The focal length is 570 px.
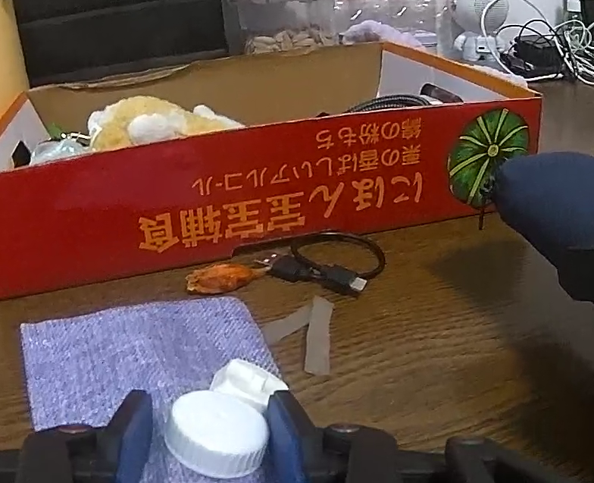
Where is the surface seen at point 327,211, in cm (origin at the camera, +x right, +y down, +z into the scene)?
(1.6, -1.5, 29.5)

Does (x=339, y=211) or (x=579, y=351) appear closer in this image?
(x=579, y=351)

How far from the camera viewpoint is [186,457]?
134 mm

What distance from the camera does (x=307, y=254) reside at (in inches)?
11.51

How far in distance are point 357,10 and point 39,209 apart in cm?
52.8

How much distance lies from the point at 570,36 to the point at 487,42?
14.6 cm

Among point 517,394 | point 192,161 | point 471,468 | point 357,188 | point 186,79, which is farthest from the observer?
point 186,79

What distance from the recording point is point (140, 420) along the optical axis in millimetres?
120

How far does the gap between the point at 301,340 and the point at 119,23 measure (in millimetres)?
444

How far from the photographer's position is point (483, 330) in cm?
23.2

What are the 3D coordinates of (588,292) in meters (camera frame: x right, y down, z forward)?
(0.099, 0.016, 0.173)

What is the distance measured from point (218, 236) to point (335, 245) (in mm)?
62

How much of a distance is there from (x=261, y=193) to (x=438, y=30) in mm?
525

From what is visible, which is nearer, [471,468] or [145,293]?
[471,468]

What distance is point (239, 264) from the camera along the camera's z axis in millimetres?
273

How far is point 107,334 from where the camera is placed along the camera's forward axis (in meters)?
0.213

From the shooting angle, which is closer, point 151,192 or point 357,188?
point 151,192

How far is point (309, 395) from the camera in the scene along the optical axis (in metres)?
0.203

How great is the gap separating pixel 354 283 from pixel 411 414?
0.253ft

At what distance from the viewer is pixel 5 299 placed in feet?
0.877

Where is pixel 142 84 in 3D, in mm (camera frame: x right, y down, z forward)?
(-126, -132, 448)

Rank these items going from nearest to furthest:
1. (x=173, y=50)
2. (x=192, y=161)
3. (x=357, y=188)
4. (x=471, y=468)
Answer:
(x=471, y=468) → (x=192, y=161) → (x=357, y=188) → (x=173, y=50)

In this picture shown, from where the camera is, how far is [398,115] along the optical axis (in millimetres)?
280
